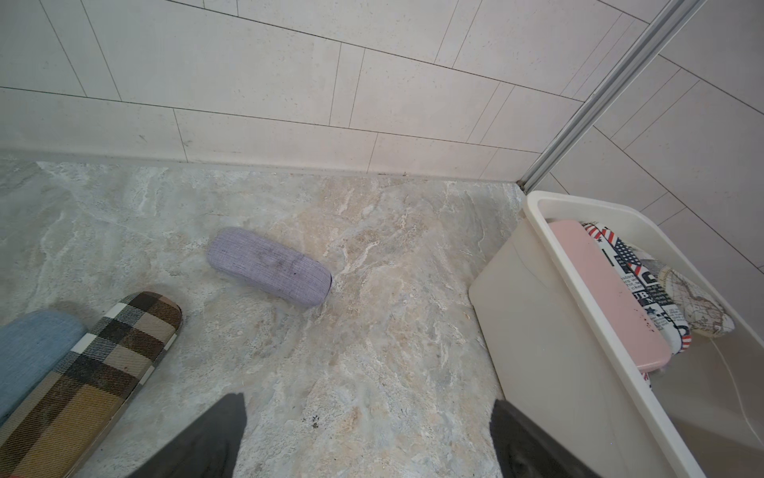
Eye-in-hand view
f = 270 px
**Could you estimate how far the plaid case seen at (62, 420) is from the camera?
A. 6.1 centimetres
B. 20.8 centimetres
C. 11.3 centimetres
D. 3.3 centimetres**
B. 20.8 centimetres

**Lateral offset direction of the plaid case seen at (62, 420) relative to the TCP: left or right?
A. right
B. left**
B. left

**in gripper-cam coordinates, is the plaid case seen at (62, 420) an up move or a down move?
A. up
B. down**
B. down

